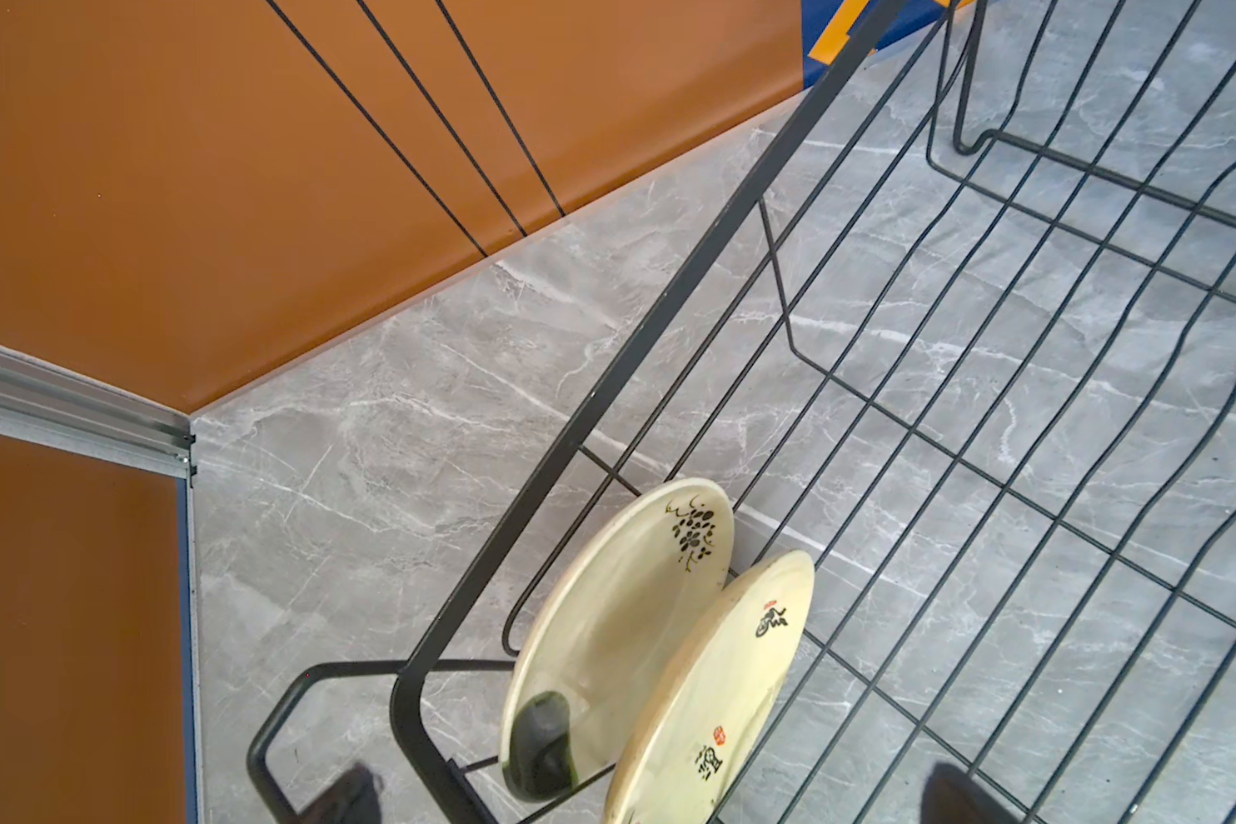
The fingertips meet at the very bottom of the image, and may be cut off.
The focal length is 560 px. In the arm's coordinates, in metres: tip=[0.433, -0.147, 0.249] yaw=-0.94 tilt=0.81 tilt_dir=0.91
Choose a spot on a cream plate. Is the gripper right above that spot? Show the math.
Cream plate: pixel (712, 699)
Spot straight below the gripper: (758, 711)
Offset right in the image: about -0.019 m
Offset up in the image: about 0.008 m
Image right, in the arm's axes = (cos(yaw), sin(yaw)) = (cos(-0.94), sin(-0.94)) = (0.590, -0.808)
Image up, in the arm's axes = (-sin(yaw), cos(yaw)) = (0.808, 0.590)
Move = offset right * image right + offset up * image up = -0.019 * (0.590, -0.808) + 0.008 * (0.808, 0.590) = (-0.005, 0.020) m
New position = tip + move = (0.433, -0.147) + (-0.005, 0.020) = (0.428, -0.127) m
Distance to move = sqrt((-0.005)^2 + 0.020^2) = 0.021 m
Lined up (within 0.02 m)? 0.021 >= 0.02, so no
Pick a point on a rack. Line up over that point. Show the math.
Rack: pixel (1057, 362)
Spot straight below the gripper: (758, 711)
Offset right in the image: about 0.173 m
Offset up in the image: about 0.171 m
Image right, in the arm's axes = (cos(yaw), sin(yaw)) = (cos(-0.94), sin(-0.94)) = (0.590, -0.808)
Image up, in the arm's axes = (-sin(yaw), cos(yaw)) = (0.808, 0.590)
Move = offset right * image right + offset up * image up = 0.173 * (0.590, -0.808) + 0.171 * (0.808, 0.590) = (0.240, -0.039) m
New position = tip + move = (0.433, -0.147) + (0.240, -0.039) = (0.673, -0.186) m
Distance to move = sqrt(0.240^2 + (-0.039)^2) = 0.243 m
Lined up to begin with (within 0.02 m)? 0.243 >= 0.02, so no
